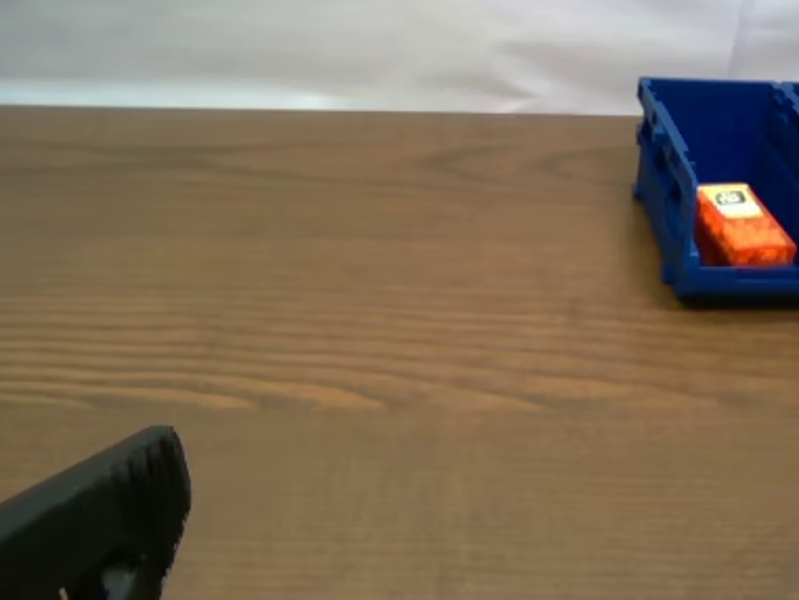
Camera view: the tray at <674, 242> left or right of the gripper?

right

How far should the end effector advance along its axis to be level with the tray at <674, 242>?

~27.1 centimeters

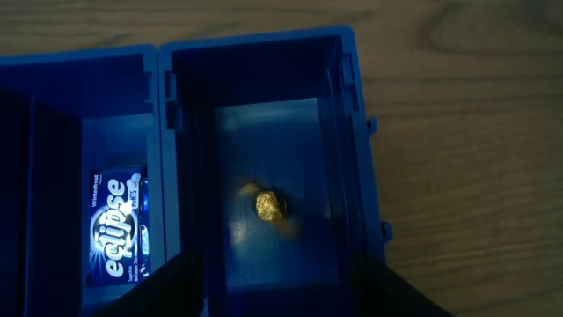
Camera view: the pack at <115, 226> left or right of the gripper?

left

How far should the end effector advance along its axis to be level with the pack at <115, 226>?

~6.6 centimeters

